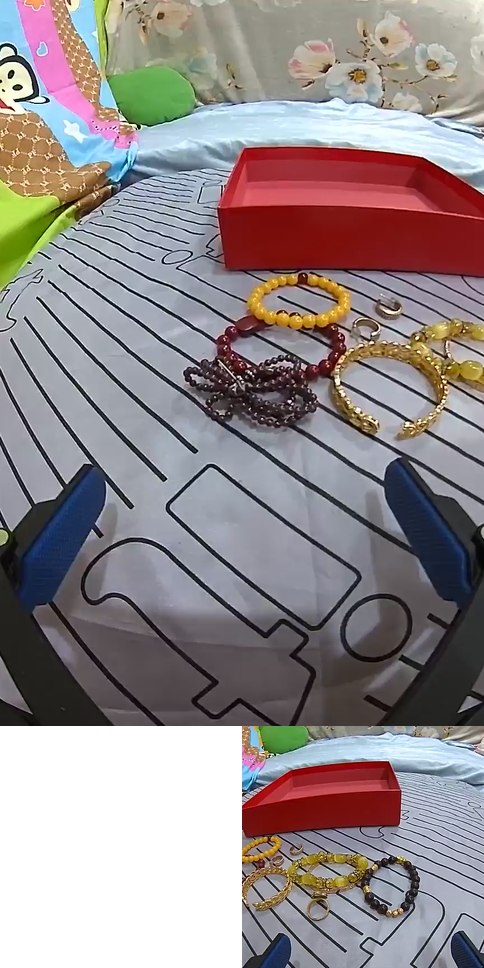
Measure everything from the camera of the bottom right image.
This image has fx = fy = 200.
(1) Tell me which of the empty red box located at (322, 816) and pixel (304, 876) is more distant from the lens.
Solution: the empty red box located at (322, 816)
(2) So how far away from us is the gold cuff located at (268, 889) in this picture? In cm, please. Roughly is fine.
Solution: 19 cm
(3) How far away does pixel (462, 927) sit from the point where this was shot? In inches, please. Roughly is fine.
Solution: 5 in
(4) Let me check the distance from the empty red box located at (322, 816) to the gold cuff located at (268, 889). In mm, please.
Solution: 121 mm
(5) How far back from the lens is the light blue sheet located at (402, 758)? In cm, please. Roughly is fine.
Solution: 58 cm
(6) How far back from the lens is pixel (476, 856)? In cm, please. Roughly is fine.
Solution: 20 cm
